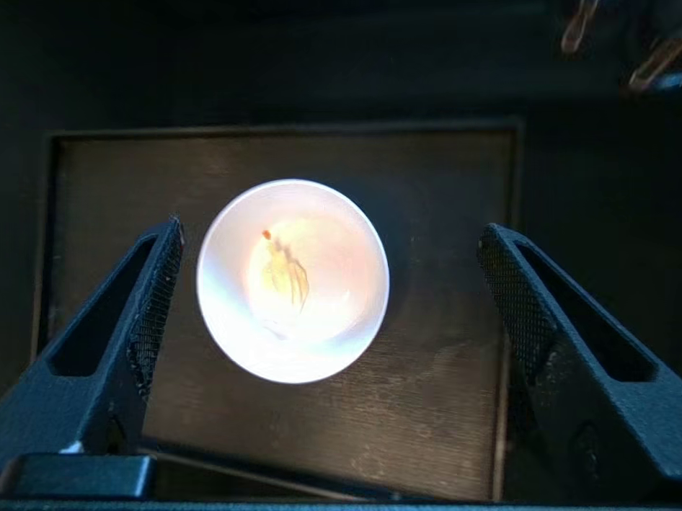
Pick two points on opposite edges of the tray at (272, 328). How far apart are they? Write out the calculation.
True size ≈ 24.5 cm
Opposite edges: (265, 463), (284, 127)
Apparent size = √((284 - 265)² + (463 - 127)²) = 337 px
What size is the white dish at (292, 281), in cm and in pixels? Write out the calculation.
True size ≈ 12.6 cm
Opposite edges: (292, 179), (292, 383)
Apparent size = 383 - 179 = 204 px
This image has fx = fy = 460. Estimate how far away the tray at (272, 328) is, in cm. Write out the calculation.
Distance = focal length · true size / apparent size = 460 · 24.5 / 337 = 33.4 cm
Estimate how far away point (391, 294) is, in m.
0.309
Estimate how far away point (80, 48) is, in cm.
41.9
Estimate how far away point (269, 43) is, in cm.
35.9
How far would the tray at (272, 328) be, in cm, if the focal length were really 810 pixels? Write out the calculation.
Distance = focal length · true size / apparent size = 810 · 24.5 / 337 = 58.9 cm
